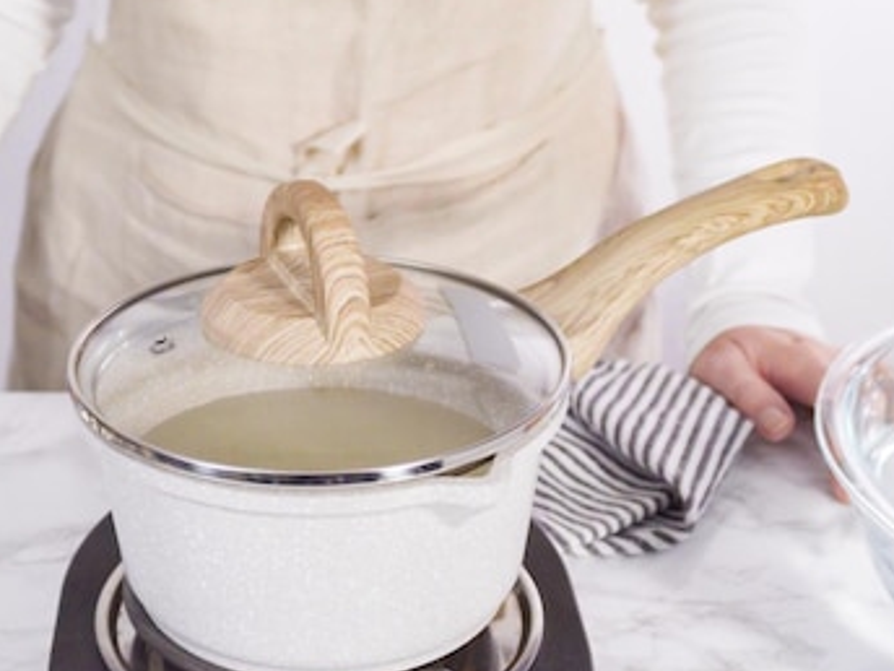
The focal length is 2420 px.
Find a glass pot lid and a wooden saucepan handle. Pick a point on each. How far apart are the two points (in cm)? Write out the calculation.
Glass pot lid: pixel (320, 365), depth ≈ 87.1 cm
Wooden saucepan handle: pixel (674, 248), depth ≈ 91.5 cm
Difference across the image ≈ 14.2 cm
Depth difference = 91.5 - 87.1 = 4.4 cm
Distance = √(difference across the image² + depth difference²) = √(14.2² + 4.4²) = 14.9 cm
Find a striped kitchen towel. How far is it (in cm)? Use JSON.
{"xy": [635, 461], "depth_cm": 109.5}
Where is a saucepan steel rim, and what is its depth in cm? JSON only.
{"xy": [331, 477], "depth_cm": 81.0}
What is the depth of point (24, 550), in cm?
108.9
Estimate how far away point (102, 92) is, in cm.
140.1
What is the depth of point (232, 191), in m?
1.336
